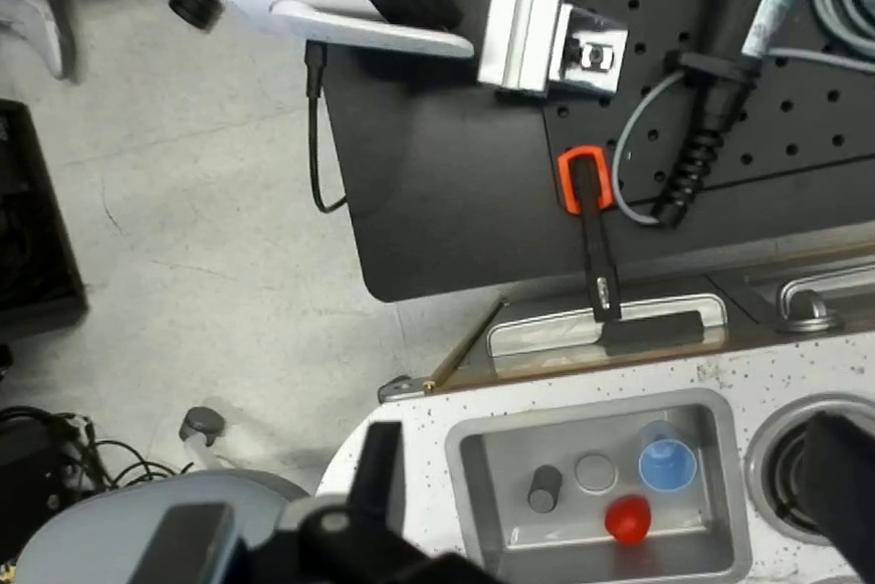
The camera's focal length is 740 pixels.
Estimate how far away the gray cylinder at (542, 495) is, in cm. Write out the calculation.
Physical span: about 5.1 cm
Edge pixels: (538, 513), (551, 465)
Apparent span = sqrt((551 - 538)^2 + (513 - 465)^2) = 50 px
Depth = focal length * physical span / apparent span = 740 * 5.1 / 50 = 75.5 cm
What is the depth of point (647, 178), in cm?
46.1
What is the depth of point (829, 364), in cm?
59.1
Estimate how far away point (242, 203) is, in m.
1.266
